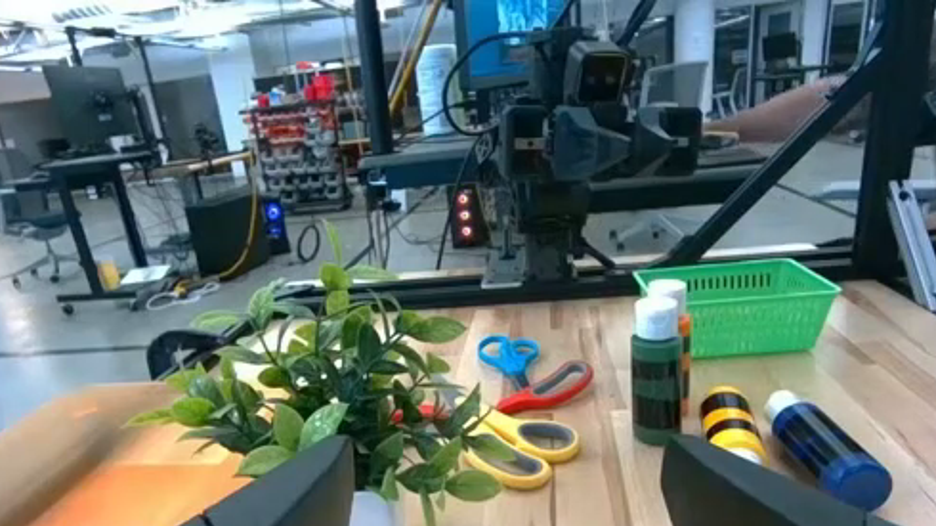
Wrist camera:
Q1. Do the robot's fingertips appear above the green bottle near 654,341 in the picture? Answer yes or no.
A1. No.

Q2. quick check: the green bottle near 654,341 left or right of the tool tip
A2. Looks like right.

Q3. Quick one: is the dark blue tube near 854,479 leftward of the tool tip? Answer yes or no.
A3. no

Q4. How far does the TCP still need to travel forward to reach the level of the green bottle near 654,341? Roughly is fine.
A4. Close to 28 cm.

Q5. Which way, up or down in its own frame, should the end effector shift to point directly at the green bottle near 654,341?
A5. Move the gripper down.

